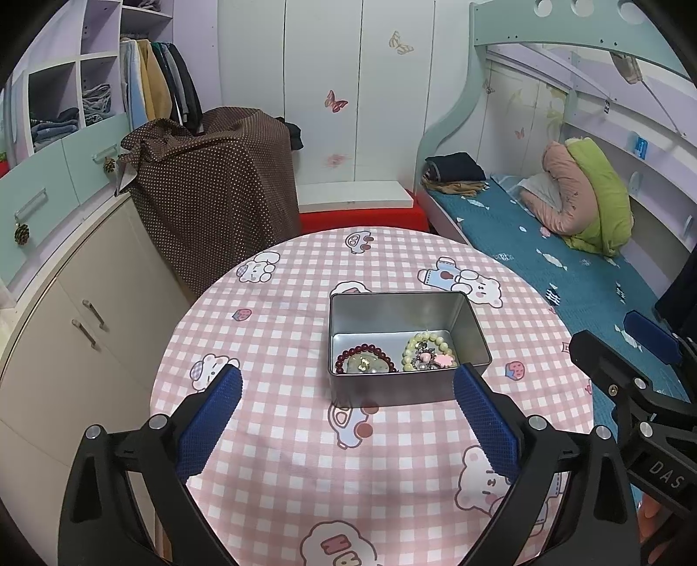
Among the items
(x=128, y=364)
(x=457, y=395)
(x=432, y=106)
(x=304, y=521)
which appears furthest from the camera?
(x=432, y=106)

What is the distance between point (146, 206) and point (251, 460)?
93.2 centimetres

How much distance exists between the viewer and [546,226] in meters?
1.137

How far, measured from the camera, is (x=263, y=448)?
0.708 ft

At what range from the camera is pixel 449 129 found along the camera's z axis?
131.7 cm

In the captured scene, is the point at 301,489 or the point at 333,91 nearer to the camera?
the point at 301,489

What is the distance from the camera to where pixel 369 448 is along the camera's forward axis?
22.0 cm

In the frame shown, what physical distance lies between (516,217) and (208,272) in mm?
1488

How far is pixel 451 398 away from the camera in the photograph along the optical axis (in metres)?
0.248

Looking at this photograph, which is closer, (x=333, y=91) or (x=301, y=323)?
(x=301, y=323)

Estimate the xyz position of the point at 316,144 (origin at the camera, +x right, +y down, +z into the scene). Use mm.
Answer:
(-193, -838, 1358)

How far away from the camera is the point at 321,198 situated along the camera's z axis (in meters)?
1.367

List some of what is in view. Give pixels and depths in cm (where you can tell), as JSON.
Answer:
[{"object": "silver metal tin", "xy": [392, 388], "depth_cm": 22.1}, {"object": "blue cover", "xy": [566, 270], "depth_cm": 88.4}, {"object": "dark red bead bracelet", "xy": [361, 349]}, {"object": "pink checked cloth", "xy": [270, 357], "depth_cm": 29.3}, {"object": "cabinet", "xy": [87, 322]}, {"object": "red stool", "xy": [362, 218], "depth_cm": 133.5}]

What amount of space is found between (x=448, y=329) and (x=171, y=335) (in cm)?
103.4

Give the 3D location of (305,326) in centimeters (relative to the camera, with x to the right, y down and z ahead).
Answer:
(-5.5, 4.3, 32.8)

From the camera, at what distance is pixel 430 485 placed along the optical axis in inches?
7.41

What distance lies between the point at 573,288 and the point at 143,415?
163.9 centimetres

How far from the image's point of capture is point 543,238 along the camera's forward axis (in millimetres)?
1063
